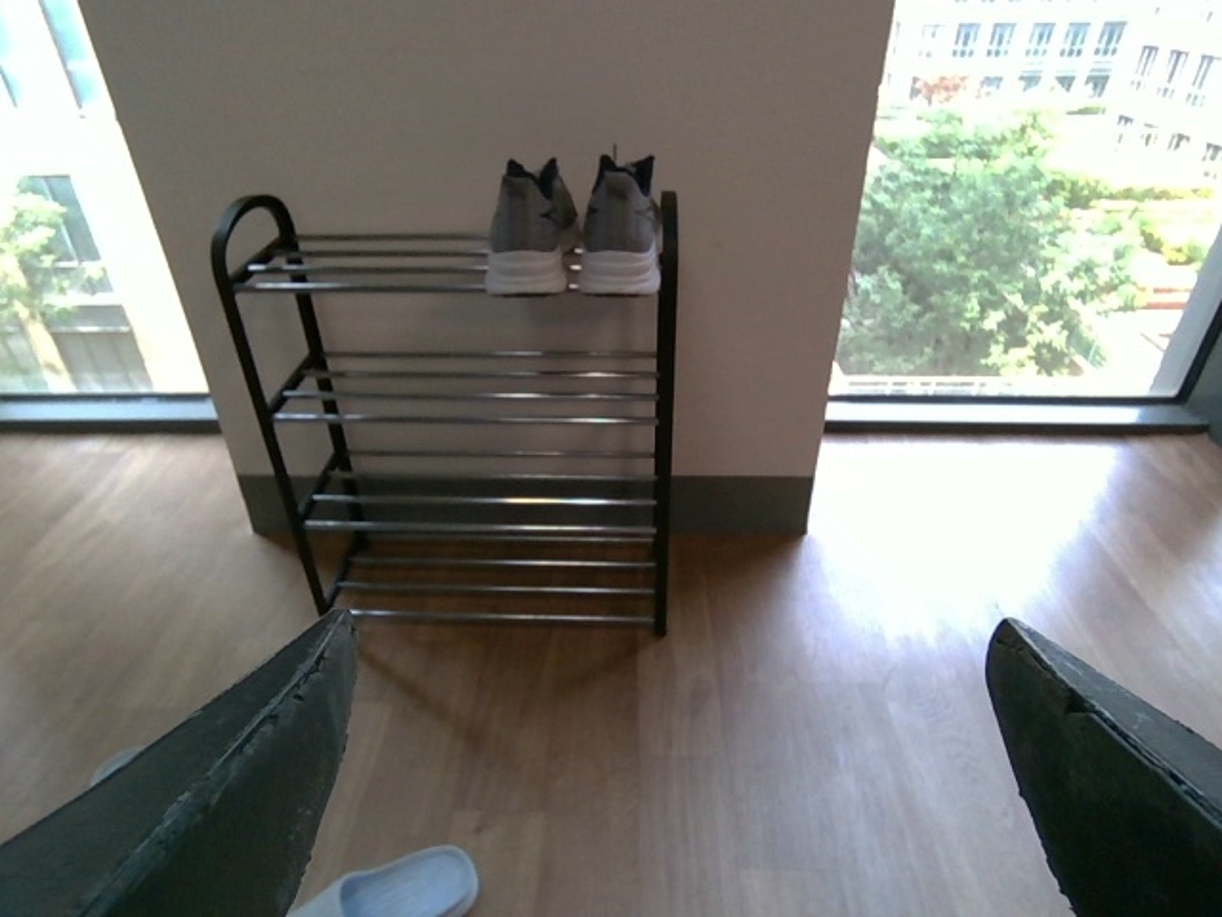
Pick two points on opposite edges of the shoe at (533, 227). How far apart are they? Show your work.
True size ≈ 11.6 cm
Opposite edges: (528, 294), (539, 172)
Size in the image = √((539 − 528)² + (294 − 172)²) = 122 px
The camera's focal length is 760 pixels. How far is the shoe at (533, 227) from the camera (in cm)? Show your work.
Distance = focal length × true size / size in the image = 760 × 11.6 / 122 = 72.3 cm
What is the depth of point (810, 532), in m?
1.256
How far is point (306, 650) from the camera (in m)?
0.088
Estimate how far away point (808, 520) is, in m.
1.267
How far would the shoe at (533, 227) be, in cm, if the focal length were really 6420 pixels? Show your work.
Distance = focal length × true size / size in the image = 6420 × 11.6 / 122 = 610.4 cm
